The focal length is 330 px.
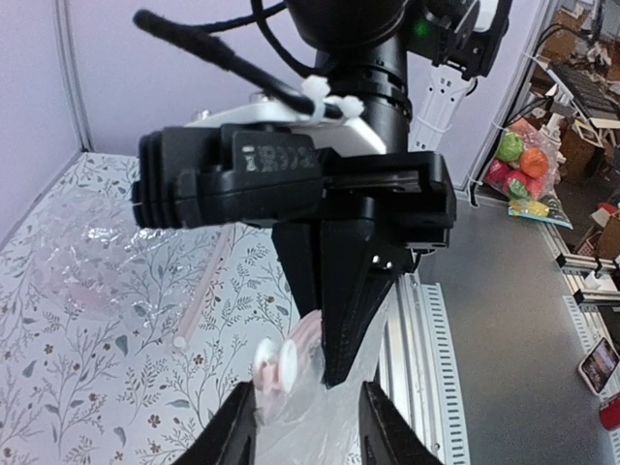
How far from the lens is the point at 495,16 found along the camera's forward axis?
0.301 m

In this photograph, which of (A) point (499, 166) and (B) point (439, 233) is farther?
(A) point (499, 166)

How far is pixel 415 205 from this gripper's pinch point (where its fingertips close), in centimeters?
8.4

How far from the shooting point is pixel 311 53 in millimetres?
597

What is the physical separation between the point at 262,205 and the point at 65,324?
0.501 metres

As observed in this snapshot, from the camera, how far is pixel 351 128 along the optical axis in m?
0.108

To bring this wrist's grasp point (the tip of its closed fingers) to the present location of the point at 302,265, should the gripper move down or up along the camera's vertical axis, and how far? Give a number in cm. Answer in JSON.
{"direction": "up", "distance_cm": 3.5}

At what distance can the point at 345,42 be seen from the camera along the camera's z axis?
0.138 metres

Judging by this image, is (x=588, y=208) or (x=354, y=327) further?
(x=588, y=208)

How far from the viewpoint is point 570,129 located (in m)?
2.546

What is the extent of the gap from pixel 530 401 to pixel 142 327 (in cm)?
61.2

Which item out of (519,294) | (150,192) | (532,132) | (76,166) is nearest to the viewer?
(150,192)

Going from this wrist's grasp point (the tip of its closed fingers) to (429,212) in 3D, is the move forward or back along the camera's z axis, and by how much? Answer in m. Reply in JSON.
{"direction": "forward", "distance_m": 0.036}

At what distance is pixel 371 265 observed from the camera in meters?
0.145

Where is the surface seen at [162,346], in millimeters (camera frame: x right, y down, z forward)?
(-200, 164, 410)

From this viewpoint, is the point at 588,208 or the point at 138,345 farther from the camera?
the point at 588,208

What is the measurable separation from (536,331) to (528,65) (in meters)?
0.548

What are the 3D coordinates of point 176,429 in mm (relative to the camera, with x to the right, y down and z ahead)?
(-159, 246, 332)

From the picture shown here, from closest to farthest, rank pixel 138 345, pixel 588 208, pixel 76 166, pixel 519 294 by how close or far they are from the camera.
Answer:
1. pixel 138 345
2. pixel 519 294
3. pixel 76 166
4. pixel 588 208

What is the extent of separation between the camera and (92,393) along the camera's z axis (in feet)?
1.105

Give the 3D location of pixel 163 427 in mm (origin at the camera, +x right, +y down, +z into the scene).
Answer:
(-177, 245, 330)

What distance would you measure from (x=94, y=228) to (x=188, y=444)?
0.426m

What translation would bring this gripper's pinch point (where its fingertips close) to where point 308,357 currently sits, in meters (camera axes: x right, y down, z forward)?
(0.000, 0.005, 0.044)

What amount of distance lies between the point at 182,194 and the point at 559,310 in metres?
0.750

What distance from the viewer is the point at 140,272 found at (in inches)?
19.26

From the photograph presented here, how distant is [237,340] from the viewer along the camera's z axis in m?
0.436

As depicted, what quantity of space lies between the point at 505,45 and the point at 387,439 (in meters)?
0.751
